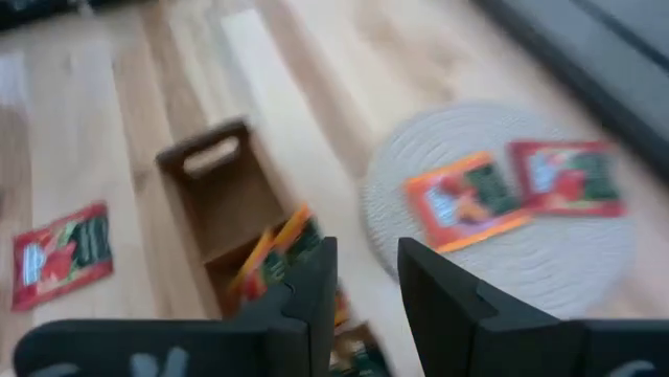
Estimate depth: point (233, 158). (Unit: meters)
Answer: 0.270 m
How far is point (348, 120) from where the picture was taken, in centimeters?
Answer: 32.1 cm
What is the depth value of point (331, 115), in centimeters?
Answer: 32.5 cm
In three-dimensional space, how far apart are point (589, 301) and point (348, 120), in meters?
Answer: 0.232 m
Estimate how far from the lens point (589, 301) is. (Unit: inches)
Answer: 9.0 in
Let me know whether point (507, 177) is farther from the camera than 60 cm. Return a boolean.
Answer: false
